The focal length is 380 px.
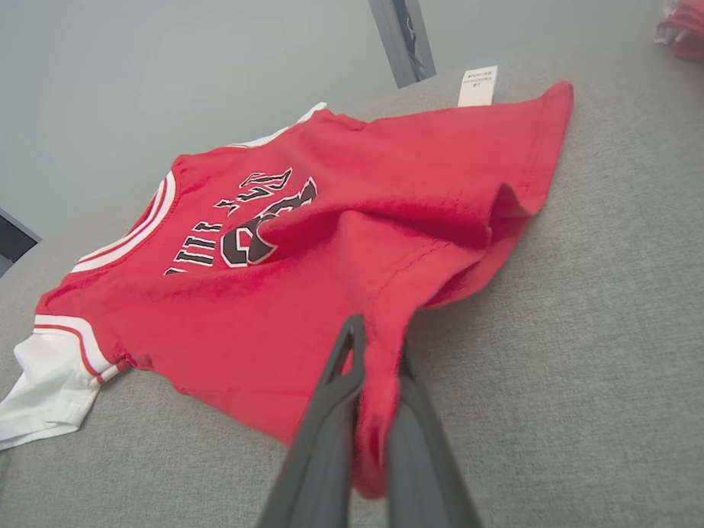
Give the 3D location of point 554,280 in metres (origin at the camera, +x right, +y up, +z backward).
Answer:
(0.090, -0.007, -0.165)

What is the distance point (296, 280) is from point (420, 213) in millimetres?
95

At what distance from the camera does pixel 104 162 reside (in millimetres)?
806

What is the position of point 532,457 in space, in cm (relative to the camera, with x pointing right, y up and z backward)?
(6.4, -6.9, -13.3)

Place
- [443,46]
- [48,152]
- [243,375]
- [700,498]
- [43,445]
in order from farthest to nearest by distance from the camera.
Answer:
[48,152] → [443,46] → [43,445] → [243,375] → [700,498]

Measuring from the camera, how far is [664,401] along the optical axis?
124 millimetres

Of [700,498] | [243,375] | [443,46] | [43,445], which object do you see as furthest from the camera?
[443,46]

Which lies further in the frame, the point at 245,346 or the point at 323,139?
the point at 323,139

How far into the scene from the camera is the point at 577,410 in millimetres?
134

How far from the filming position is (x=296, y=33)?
0.604 metres

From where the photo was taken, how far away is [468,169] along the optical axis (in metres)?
0.220

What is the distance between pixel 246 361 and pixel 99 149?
79.6 centimetres

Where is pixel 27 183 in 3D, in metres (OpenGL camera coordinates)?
(-0.736, 0.182, -0.854)

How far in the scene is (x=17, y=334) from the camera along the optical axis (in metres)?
0.375

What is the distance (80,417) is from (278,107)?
0.595 metres

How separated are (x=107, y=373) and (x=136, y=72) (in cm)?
62.1

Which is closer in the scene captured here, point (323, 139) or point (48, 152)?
point (323, 139)

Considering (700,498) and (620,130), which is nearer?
(700,498)

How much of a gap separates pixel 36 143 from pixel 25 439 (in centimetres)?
76.0

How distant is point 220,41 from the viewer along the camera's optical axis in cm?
61.9

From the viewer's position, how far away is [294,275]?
22.9 centimetres

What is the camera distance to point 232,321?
0.228 meters

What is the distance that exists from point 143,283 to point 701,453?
303 millimetres
